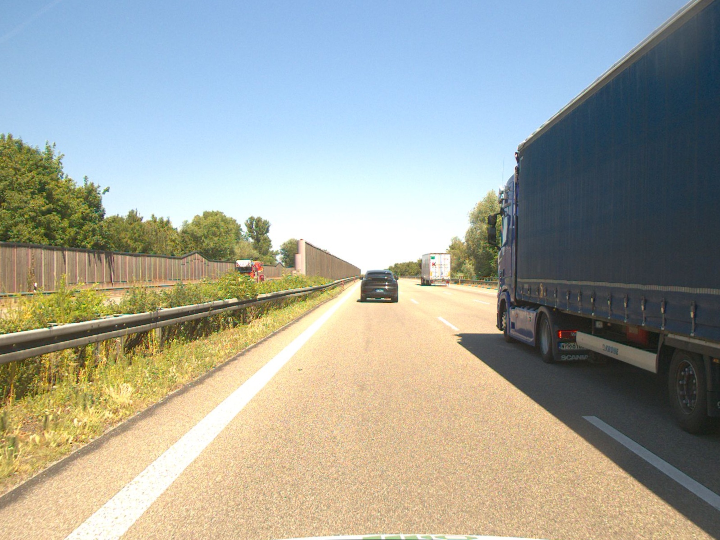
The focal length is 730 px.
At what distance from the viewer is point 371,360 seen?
12.9m

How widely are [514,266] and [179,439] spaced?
34.1 ft

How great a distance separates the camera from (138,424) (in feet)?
23.9

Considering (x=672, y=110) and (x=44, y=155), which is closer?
(x=672, y=110)

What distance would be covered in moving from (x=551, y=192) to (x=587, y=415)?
17.3ft

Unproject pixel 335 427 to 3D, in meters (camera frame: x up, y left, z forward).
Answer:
(-1.49, 0.25, 7.23)

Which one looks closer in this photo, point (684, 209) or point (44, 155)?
point (684, 209)

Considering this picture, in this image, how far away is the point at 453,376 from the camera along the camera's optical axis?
10.8 metres

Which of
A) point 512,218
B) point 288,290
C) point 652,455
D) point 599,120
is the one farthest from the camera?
point 288,290

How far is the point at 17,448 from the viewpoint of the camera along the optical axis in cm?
585

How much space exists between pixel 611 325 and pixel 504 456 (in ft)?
18.9

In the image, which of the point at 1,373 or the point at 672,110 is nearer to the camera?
the point at 672,110

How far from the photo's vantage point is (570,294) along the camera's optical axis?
1115 centimetres

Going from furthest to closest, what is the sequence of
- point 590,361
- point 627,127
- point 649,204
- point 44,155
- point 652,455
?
1. point 44,155
2. point 590,361
3. point 627,127
4. point 649,204
5. point 652,455

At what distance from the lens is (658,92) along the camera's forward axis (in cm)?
788

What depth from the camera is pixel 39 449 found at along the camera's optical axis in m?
6.17

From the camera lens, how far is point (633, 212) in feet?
28.2

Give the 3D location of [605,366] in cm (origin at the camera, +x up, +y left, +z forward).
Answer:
(-140, -375, 1098)

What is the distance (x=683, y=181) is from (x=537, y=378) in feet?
13.9

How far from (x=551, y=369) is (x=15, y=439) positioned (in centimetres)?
817

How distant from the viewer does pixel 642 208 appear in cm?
827

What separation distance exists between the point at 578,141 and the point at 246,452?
7.04m

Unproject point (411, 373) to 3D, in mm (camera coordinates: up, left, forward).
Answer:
(-1510, -796, 11068)
